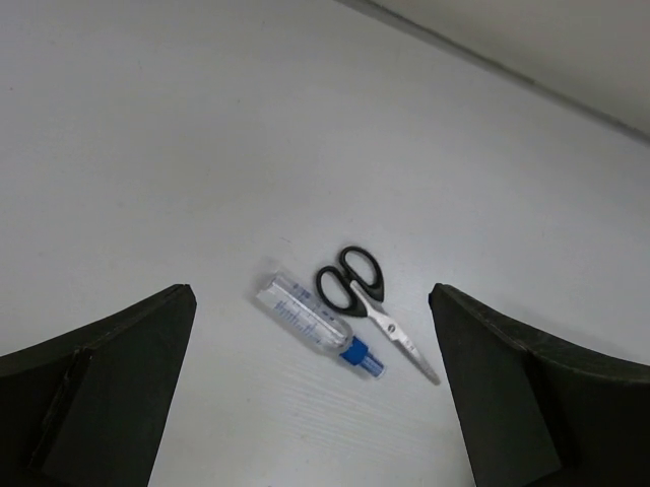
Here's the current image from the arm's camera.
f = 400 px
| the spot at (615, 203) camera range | 45.8 cm. |
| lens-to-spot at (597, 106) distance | 48.3 cm. |
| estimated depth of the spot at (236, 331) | 35.5 cm. |
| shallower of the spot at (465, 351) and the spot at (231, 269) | The spot at (465, 351). |
